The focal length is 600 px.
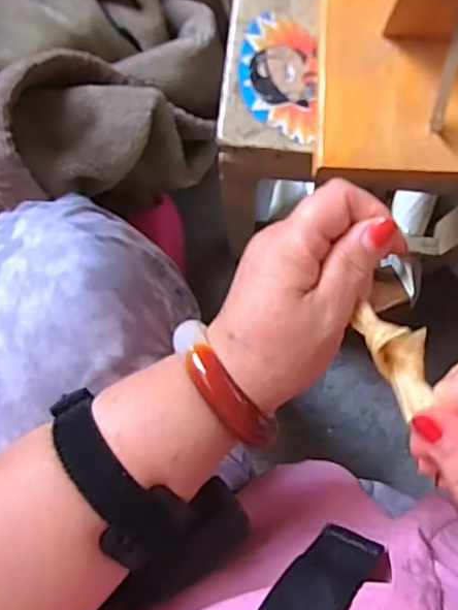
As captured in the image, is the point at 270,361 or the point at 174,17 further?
the point at 174,17

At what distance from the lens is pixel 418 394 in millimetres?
253

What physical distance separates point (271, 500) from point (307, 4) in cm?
31.5

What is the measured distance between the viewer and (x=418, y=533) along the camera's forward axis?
33.2 cm

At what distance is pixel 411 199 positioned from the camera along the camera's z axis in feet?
2.021

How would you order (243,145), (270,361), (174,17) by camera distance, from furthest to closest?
(174,17) → (243,145) → (270,361)

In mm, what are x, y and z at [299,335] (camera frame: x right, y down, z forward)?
(33, 13, 268)

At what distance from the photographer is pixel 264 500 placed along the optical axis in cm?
37.5

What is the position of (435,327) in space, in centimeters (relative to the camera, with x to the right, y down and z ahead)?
(27.6, 2.8, 77.1)

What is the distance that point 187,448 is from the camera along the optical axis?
0.273 metres

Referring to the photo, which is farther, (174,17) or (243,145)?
(174,17)

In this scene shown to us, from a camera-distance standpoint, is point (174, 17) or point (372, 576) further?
point (174, 17)

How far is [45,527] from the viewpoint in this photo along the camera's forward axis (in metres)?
0.263

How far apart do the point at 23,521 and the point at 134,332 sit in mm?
106

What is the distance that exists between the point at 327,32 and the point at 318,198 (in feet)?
0.461

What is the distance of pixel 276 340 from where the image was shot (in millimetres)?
268

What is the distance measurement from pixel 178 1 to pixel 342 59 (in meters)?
0.481

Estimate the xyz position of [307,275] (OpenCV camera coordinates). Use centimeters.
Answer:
(3.7, -1.4, 27.1)

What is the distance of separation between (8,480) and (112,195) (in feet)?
1.594

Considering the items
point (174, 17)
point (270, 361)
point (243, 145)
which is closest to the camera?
point (270, 361)

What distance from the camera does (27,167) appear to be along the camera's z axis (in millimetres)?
546

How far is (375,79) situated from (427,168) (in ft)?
0.206

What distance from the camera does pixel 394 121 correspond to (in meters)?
0.343
